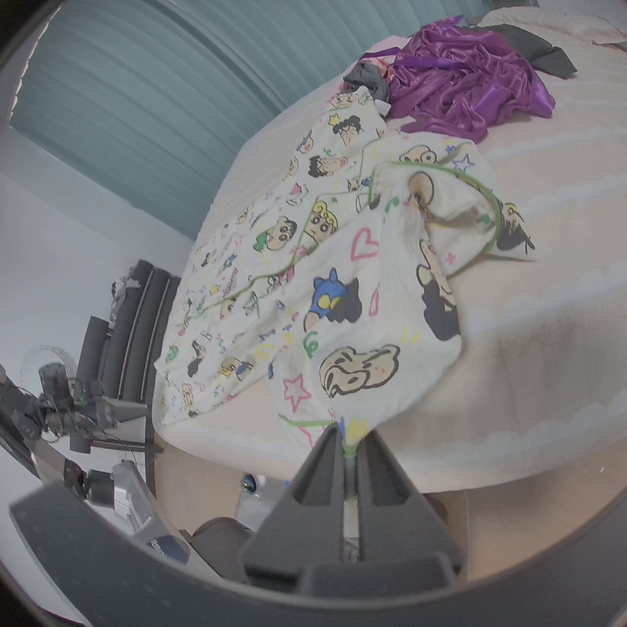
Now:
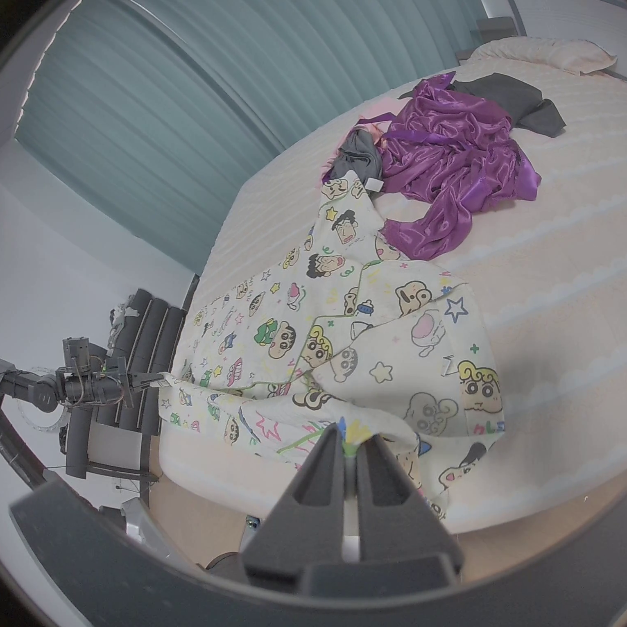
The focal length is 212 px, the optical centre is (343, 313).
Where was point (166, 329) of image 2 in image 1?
[167, 299]
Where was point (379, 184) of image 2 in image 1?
[387, 106]
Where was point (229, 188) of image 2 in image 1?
[230, 151]
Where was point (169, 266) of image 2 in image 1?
[170, 236]
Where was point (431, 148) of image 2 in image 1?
[439, 72]
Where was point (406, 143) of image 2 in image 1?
[413, 70]
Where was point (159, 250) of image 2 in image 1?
[158, 220]
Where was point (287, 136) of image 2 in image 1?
[289, 95]
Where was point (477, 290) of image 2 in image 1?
[501, 183]
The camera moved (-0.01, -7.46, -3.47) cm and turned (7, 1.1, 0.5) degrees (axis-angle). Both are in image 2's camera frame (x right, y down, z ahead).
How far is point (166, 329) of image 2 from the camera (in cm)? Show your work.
Same point in image 1: (167, 299)
Lens distortion: too large to triangulate
Depth by eye ≈ 158.1 cm
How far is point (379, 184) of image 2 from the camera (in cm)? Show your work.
Same point in image 1: (387, 106)
Lens distortion: too large to triangulate
Depth by eye ≈ 31.5 cm
